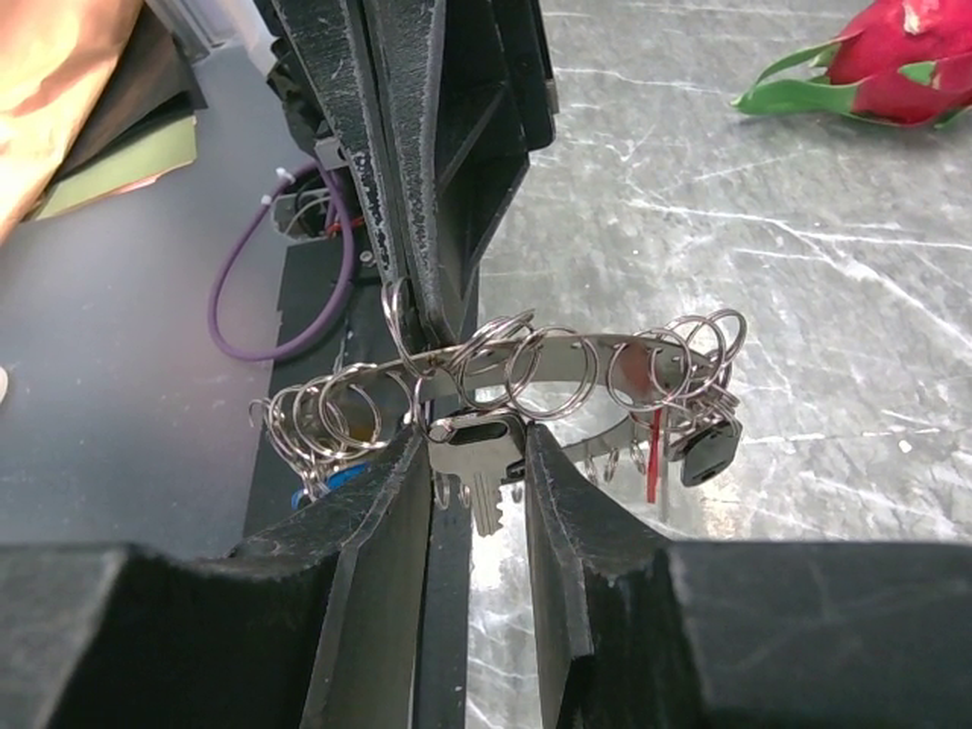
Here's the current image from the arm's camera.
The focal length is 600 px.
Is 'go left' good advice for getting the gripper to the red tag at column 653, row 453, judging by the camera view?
no
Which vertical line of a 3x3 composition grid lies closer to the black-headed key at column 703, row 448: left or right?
right
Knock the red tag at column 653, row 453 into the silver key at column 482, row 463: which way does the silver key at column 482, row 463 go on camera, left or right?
left
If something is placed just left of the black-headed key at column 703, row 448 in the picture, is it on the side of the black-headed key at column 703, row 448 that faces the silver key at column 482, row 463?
yes
